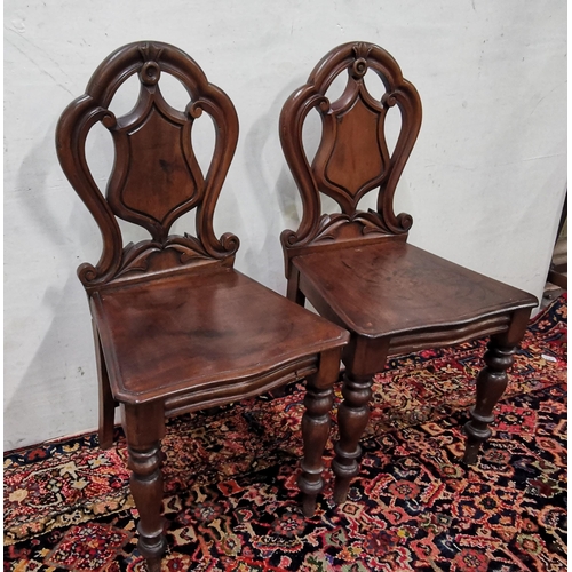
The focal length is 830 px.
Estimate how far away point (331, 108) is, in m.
1.721
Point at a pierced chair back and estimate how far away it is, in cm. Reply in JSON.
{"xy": [150, 166], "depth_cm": 159.0}
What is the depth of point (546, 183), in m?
2.257
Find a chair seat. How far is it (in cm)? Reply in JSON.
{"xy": [201, 333], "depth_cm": 148.6}
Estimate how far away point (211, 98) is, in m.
1.591
